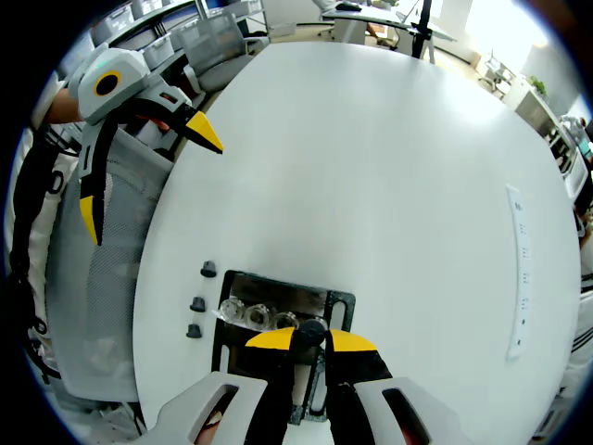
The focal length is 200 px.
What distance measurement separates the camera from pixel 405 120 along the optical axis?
237mm

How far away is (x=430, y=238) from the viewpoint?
0.185 metres

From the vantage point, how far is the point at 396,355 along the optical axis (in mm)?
155

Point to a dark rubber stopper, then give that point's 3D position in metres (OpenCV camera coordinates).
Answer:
(312, 328), at (0.004, 0.050, 0.098)

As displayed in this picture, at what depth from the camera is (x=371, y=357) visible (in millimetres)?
74

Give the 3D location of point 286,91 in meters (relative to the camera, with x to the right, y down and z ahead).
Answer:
(-0.032, -0.250, 0.274)

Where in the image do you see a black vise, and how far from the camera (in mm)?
(279, 295), 146 mm

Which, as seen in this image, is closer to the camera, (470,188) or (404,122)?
(470,188)

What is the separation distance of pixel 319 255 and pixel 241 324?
98 mm

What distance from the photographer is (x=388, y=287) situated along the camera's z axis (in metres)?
0.176

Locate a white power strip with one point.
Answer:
(519,279)

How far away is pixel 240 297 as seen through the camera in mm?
146

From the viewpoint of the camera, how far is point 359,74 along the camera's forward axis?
11.14 inches

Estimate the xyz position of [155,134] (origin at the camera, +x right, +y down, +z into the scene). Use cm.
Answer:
(-113.2, -76.0, 101.5)

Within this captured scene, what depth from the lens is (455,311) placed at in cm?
15.9

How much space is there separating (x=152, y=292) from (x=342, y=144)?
0.319 metres

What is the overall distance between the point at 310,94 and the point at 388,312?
0.333 m

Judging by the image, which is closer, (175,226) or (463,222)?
(463,222)

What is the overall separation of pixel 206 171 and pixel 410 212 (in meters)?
0.265

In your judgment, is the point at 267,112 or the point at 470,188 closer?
the point at 470,188
